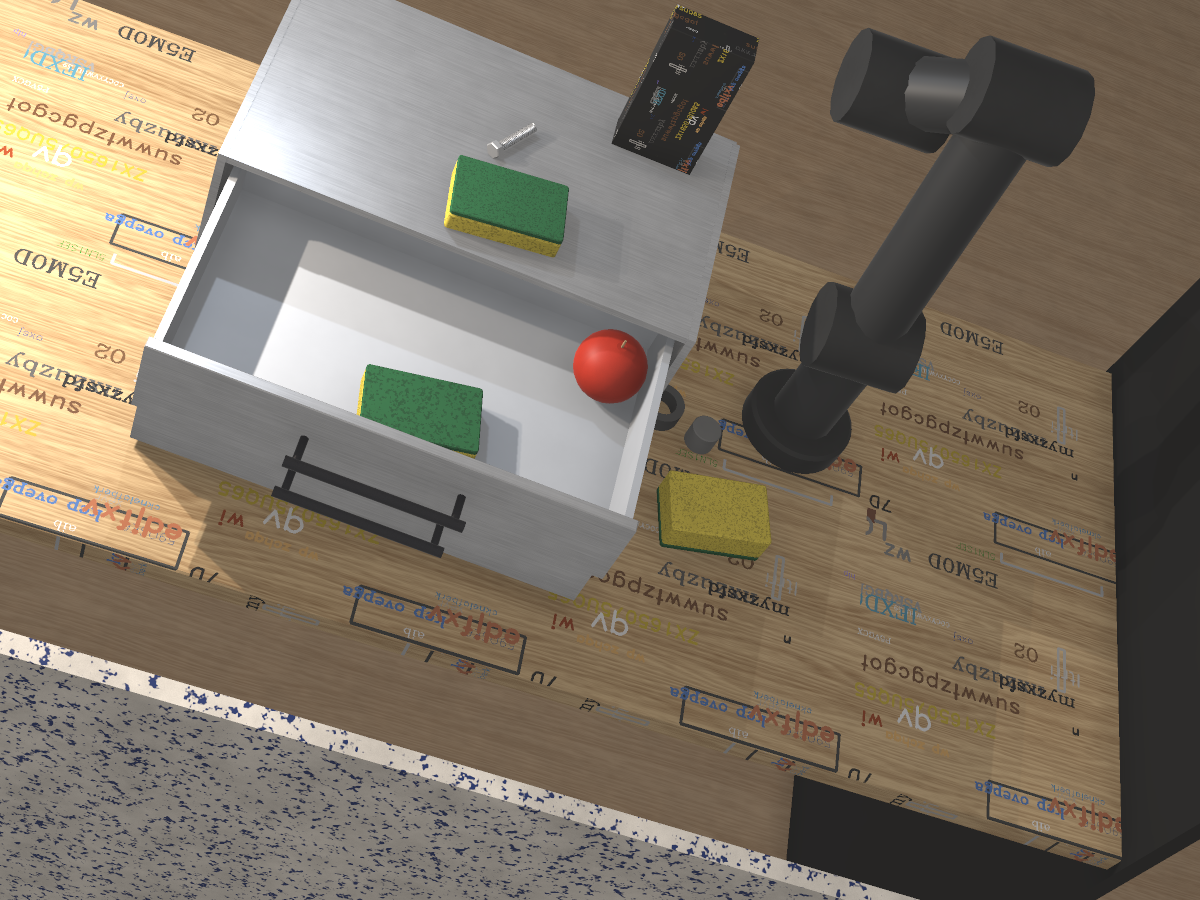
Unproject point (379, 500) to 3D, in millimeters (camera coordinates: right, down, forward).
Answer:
(-195, 45, 1586)

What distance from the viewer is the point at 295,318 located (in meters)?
1.72

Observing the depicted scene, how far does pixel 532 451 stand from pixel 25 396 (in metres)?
0.48

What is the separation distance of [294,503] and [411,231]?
27.8 centimetres

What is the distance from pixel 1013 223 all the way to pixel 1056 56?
579 millimetres

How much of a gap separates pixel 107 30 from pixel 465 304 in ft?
1.80

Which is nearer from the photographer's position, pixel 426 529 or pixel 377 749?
pixel 377 749

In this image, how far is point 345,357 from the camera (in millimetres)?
1713

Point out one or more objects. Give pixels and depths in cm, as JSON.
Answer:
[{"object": "bolt", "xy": [509, 141], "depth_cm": 177.4}, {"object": "box", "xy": [685, 89], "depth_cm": 176.0}]

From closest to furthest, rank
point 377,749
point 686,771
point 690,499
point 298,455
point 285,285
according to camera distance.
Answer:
point 377,749
point 298,455
point 285,285
point 690,499
point 686,771

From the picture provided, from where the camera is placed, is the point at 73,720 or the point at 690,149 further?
the point at 690,149

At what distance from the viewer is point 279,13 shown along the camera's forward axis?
131.64 inches

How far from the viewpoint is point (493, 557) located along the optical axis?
175.0 cm

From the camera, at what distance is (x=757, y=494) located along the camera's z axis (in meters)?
1.89

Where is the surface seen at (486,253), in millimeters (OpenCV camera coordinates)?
(-108, -187, 1704)

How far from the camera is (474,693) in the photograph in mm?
2737

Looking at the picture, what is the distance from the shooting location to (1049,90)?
5.232 feet

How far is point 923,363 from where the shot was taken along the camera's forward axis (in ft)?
6.99
